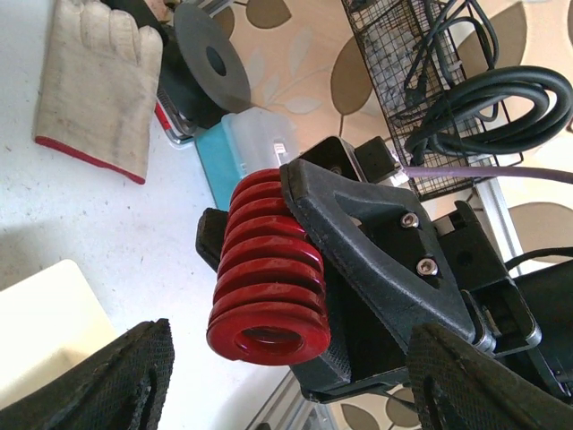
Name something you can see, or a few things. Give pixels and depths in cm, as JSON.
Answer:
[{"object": "large red spring", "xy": [269, 260], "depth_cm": 9.1}]

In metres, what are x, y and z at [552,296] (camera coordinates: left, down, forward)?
(-0.124, 0.037, 0.164)

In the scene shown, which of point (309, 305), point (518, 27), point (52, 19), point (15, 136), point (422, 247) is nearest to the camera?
point (309, 305)

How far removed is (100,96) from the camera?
430mm

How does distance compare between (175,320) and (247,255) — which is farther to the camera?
(175,320)

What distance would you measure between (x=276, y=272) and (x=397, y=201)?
7.1cm

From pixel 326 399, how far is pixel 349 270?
0.072 m

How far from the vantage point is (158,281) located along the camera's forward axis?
1.446 ft

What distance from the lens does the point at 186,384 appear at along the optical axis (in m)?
0.431

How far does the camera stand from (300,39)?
0.642 meters

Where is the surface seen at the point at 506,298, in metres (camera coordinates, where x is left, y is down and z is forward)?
(-0.080, 0.030, 0.129)

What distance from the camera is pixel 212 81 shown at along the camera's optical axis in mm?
579

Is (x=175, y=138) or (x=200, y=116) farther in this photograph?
(x=200, y=116)

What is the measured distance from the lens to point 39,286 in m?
0.283

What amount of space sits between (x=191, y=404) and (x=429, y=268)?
0.407 m

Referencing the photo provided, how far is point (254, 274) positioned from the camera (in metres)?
0.089

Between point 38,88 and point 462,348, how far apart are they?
46.9 centimetres

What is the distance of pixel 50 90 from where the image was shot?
0.379m
